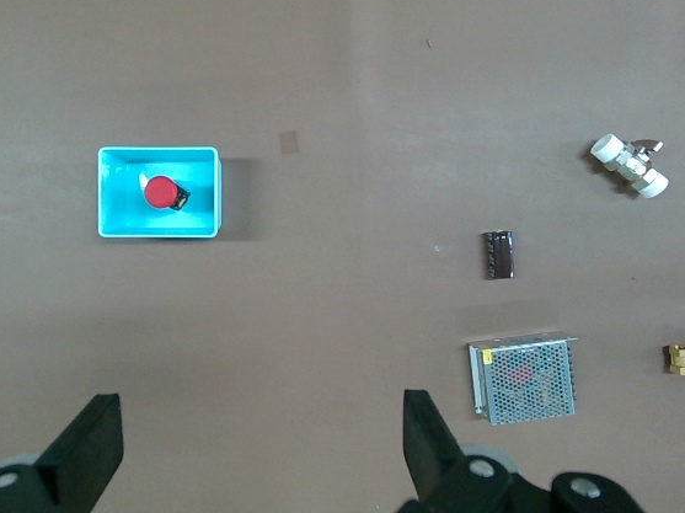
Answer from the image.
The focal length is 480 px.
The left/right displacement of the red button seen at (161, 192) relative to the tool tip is 14.7 cm to the left.
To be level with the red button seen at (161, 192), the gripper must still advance 40.1 cm.
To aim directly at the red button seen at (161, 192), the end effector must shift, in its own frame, up.
